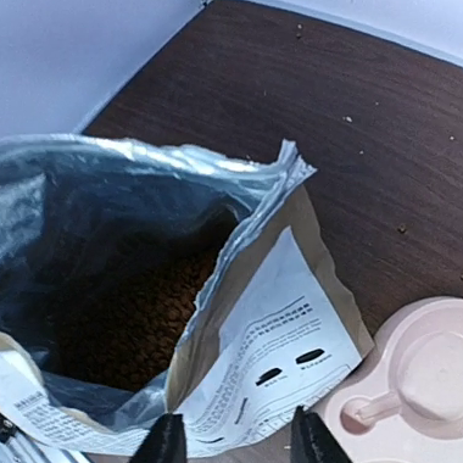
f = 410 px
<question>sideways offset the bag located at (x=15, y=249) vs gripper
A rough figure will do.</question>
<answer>left: 12 centimeters</answer>
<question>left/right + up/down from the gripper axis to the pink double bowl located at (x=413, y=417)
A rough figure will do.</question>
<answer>right: 16 centimeters; down: 21 centimeters</answer>
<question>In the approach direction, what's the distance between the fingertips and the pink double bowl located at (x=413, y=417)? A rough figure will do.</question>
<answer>~16 centimeters</answer>
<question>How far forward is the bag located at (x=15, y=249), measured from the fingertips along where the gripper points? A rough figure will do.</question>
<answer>~11 centimeters</answer>
